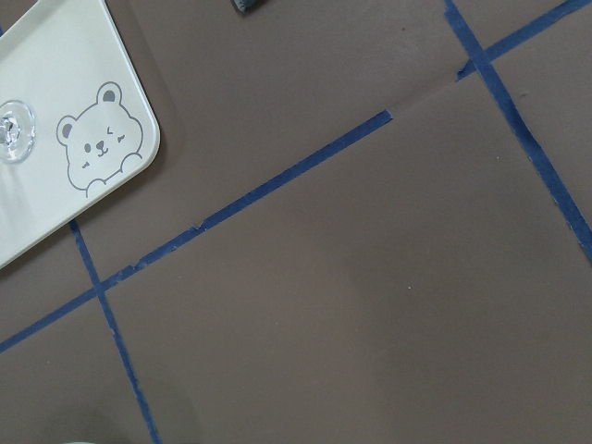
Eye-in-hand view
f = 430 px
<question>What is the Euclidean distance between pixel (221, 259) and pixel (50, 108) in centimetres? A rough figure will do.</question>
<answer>26 cm.</answer>
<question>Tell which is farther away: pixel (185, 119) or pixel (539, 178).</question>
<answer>Pixel (185, 119).</answer>
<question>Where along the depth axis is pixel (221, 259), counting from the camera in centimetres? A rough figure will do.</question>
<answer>38 cm.</answer>
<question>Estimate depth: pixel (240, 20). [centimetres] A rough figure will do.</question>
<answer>38 cm.</answer>
